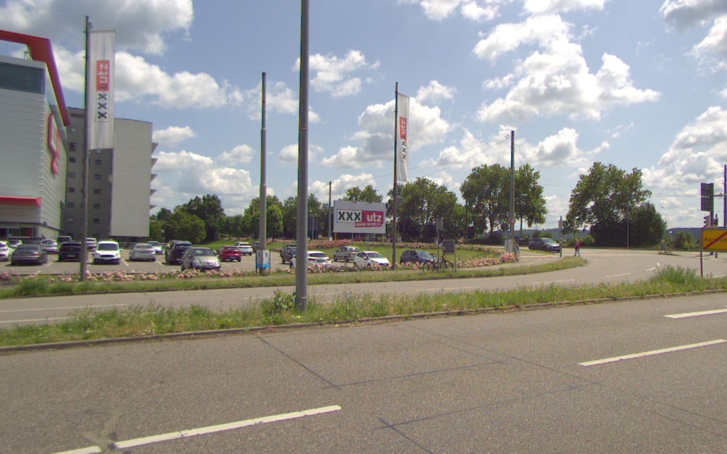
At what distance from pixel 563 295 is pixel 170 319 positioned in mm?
7699

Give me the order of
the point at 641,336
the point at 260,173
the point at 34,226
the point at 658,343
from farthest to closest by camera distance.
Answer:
the point at 34,226
the point at 260,173
the point at 641,336
the point at 658,343

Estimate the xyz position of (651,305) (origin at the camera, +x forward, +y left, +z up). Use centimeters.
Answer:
(980, -567, -148)

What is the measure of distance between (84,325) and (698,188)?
167 feet

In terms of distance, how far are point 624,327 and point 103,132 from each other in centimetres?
2264

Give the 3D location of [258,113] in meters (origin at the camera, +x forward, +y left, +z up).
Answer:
(26.17, 5.22, 5.46)

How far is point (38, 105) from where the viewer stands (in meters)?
73.4

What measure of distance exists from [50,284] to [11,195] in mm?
59692

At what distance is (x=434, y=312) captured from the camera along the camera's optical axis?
8.87m

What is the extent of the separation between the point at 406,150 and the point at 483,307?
22.2m

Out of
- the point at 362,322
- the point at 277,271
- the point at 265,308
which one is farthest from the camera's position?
the point at 277,271

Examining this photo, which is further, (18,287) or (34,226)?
(34,226)

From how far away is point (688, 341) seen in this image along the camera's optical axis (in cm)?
657

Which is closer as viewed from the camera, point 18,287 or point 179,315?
point 179,315

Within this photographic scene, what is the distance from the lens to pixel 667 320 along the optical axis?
8.23 metres

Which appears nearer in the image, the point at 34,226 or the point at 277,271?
the point at 277,271

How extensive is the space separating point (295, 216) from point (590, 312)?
5.51 meters

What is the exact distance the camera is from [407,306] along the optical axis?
29.5ft

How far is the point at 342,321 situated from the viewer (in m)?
8.09

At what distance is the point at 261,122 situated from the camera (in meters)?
26.1

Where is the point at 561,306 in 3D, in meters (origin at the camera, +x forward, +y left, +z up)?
(9.54, -3.77, -1.45)

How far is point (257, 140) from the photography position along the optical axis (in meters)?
26.0

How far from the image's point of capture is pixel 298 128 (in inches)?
353
